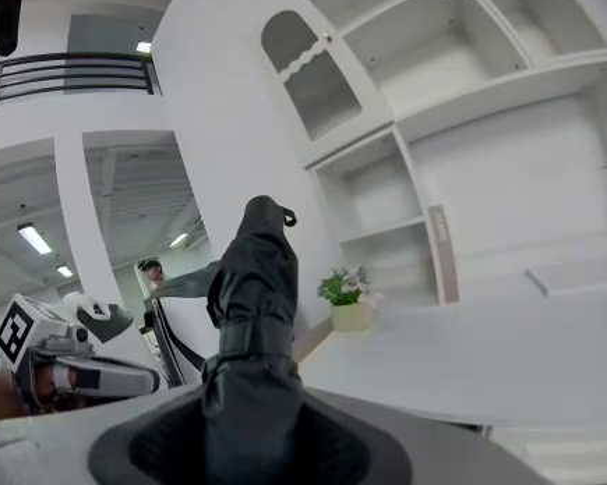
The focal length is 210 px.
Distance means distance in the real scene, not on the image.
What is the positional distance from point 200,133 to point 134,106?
0.751 m

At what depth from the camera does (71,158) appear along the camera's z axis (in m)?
0.878

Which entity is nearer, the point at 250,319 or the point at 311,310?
the point at 250,319

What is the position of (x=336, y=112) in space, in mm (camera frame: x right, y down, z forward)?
(114, -397, 628)

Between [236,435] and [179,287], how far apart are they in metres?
0.815

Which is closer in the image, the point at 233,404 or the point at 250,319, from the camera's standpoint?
the point at 233,404

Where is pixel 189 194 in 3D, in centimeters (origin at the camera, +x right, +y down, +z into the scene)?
(-197.8, -92.8, 341.0)

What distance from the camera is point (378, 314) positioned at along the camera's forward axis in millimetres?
642

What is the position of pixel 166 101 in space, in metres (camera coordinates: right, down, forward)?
(-1.162, -1.389, 1.567)

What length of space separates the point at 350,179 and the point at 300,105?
35.0 cm

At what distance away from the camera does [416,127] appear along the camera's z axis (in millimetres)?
599

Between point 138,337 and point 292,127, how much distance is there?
34.64 inches

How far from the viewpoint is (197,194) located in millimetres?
1537

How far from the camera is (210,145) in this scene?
134.5 centimetres

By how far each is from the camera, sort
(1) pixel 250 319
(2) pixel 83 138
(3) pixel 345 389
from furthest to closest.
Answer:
1. (2) pixel 83 138
2. (3) pixel 345 389
3. (1) pixel 250 319

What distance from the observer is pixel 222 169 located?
131.9cm

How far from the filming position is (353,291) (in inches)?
22.49

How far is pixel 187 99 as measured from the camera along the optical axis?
1.396 metres

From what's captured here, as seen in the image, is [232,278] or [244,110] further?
[244,110]

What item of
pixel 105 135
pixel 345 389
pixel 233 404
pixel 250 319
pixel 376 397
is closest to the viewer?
pixel 233 404

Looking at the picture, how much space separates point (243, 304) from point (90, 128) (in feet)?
6.461

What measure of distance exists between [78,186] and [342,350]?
170.9cm

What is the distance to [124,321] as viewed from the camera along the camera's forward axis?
48.8cm
